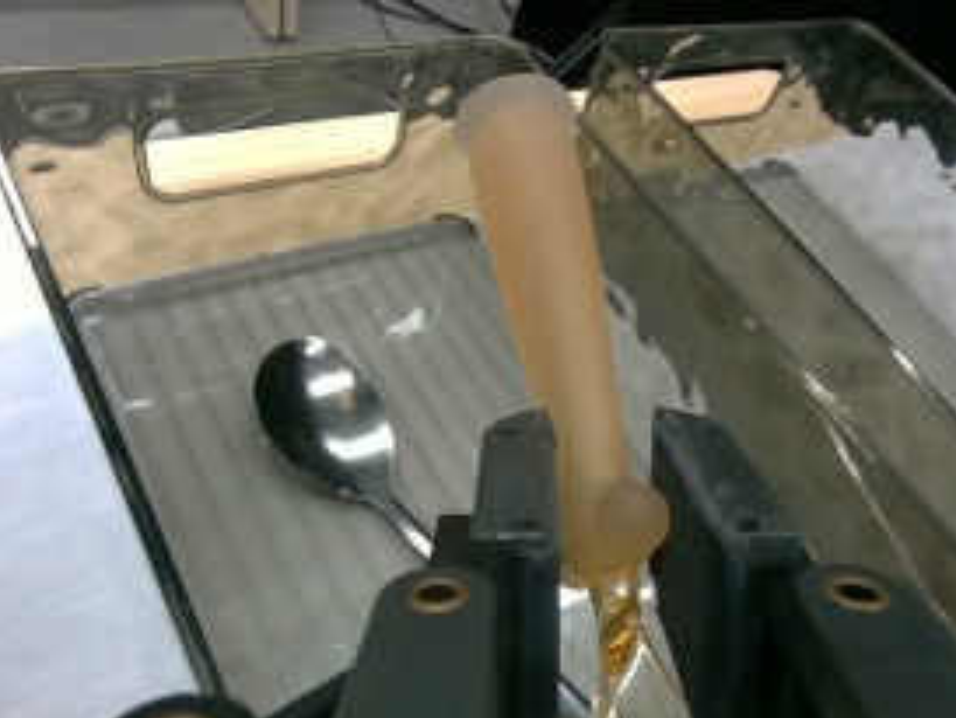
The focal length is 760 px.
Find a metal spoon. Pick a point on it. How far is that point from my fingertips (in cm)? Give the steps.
Where the fingertips would meet: at (603, 471), depth ≈ 11.4 cm
Metal spoon: at (320, 408), depth ≈ 21.0 cm
Forward = object depth - fingertip depth = 21.0 - 11.4 = 9.6 cm
Right of the fingertips ≈ -7.0 cm
Down from the fingertips ≈ -1.1 cm
Straight-line distance = √(forward² + right² + down²) = √(9.6² + (-7.0)² + (-1.1)²) = 11.9 cm
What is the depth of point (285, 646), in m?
0.194
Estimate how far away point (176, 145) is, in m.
0.219
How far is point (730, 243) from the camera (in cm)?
24.5
